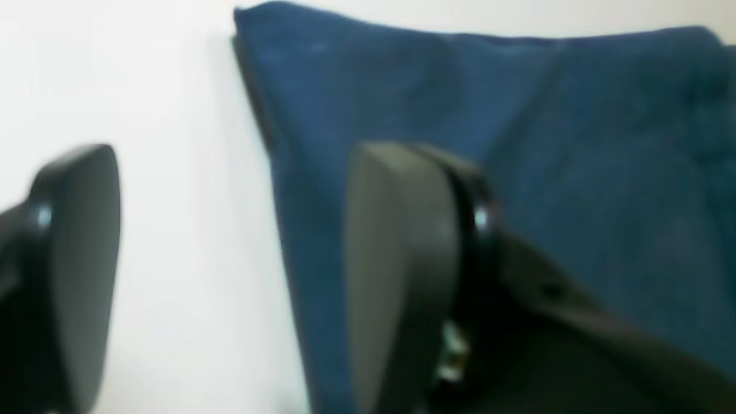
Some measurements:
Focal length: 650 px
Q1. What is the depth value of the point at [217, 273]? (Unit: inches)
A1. 7.2 inches

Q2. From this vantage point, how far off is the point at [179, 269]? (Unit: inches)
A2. 6.9 inches

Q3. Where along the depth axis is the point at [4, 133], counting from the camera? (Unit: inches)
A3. 6.1 inches

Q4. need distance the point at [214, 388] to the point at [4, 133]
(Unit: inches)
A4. 3.4 inches

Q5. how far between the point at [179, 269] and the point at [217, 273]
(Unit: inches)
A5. 0.5 inches

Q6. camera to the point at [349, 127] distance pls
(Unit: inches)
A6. 8.7 inches

